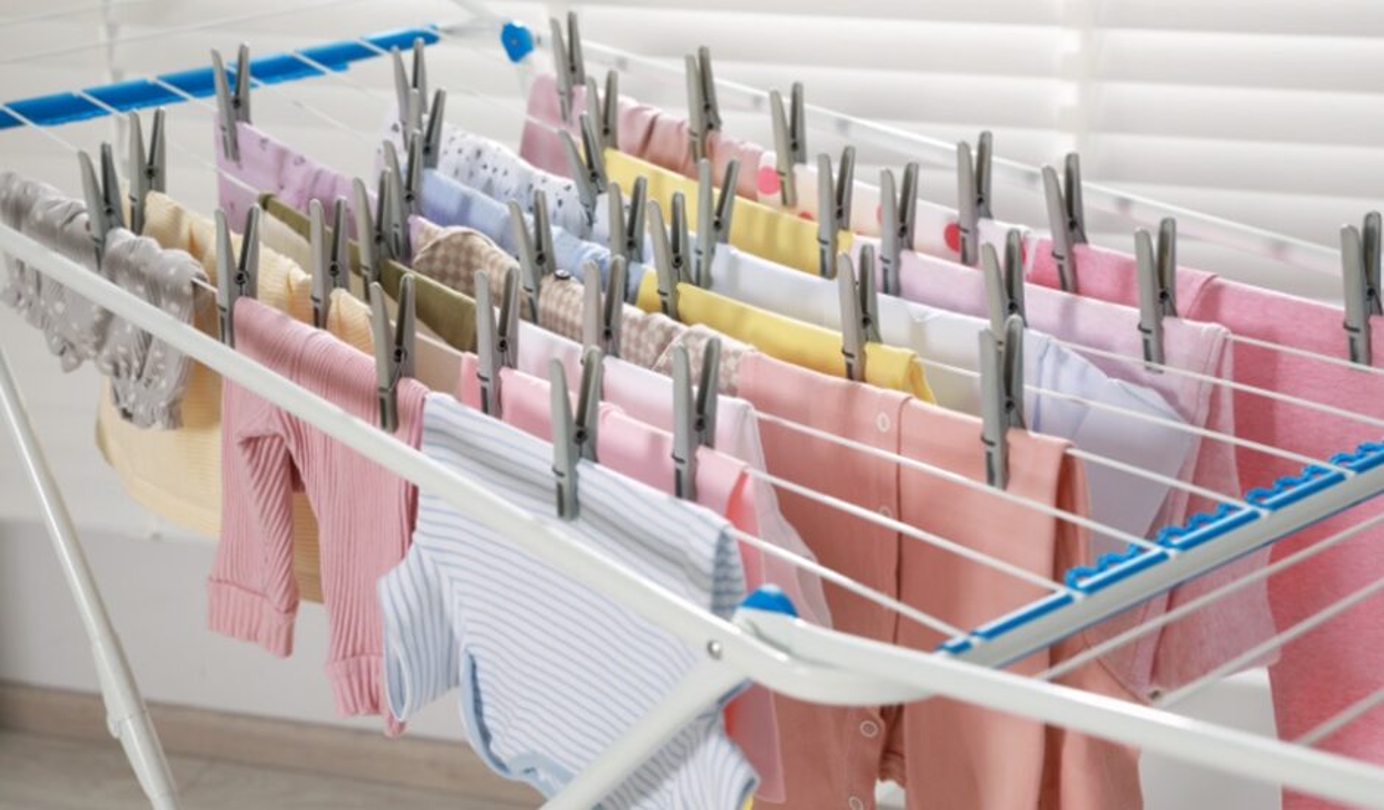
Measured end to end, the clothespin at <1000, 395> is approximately 0.08 m.
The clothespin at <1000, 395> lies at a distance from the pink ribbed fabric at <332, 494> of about 0.38 m.
